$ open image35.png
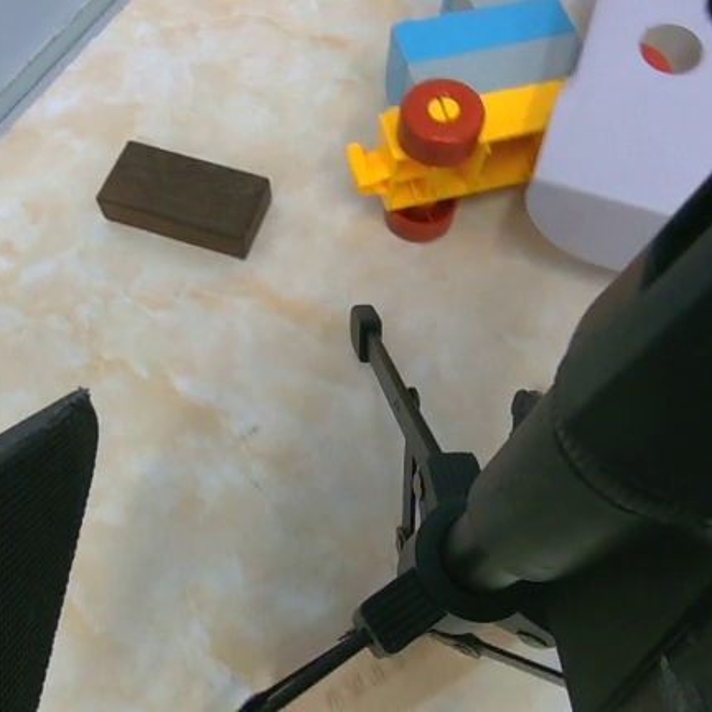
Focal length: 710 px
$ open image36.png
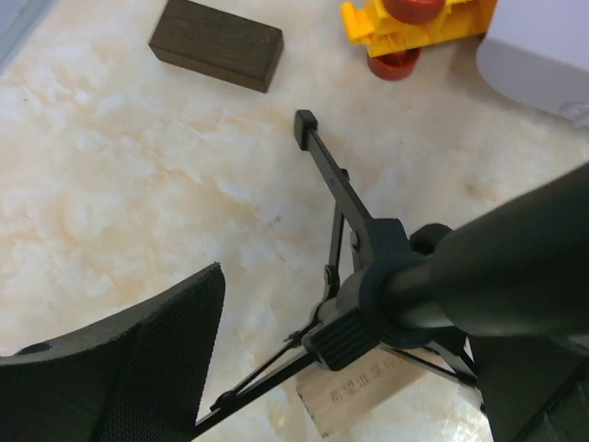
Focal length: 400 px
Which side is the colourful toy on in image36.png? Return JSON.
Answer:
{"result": "right"}
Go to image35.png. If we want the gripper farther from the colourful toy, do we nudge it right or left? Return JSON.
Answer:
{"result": "left"}
